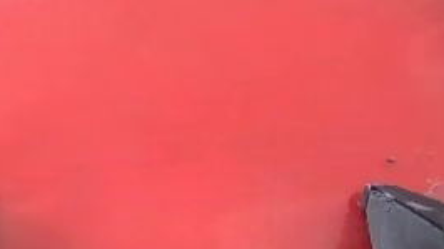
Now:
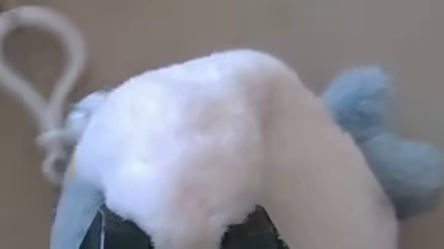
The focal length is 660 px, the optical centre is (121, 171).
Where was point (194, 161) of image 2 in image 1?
out of view
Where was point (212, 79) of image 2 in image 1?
out of view
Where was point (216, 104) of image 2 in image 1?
out of view
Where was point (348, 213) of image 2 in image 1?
out of view
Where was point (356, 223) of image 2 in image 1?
out of view
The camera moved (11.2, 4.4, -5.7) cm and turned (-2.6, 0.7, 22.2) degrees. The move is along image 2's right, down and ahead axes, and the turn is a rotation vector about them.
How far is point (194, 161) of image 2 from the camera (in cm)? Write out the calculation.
In image 1: out of view, so can't triangulate
Estimated depth ≈ 10.0 cm
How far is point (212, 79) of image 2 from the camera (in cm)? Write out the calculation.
In image 1: out of view, so can't triangulate
Estimated depth ≈ 11.2 cm
